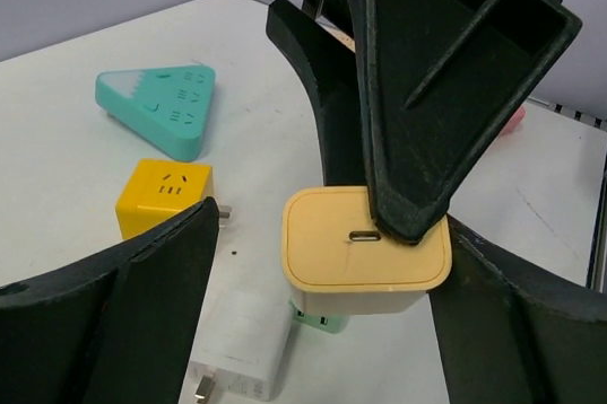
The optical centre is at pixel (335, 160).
Operator: Find the displacement vector from the gripper fingertips to the socket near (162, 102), in centimetres, with components along the camera axes, x right, y down, z forward.
Robot: -17.5, -7.9, 31.1
Operator: Using the camera axes x right, y down, z forward, what are the x, y, z coordinates of the plug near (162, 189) in centimetres?
Robot: -13.2, 2.1, 33.6
